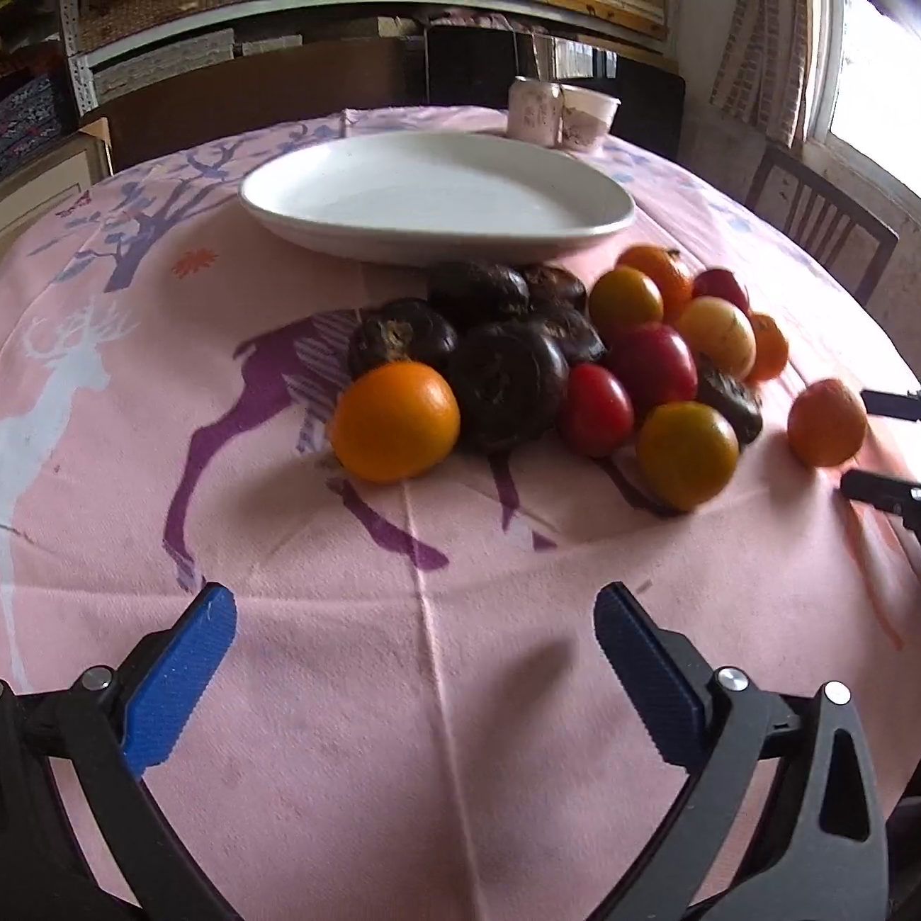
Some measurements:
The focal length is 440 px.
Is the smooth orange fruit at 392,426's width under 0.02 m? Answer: No.
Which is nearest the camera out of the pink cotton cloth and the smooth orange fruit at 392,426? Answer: The pink cotton cloth.
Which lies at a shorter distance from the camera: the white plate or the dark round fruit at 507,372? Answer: The dark round fruit.
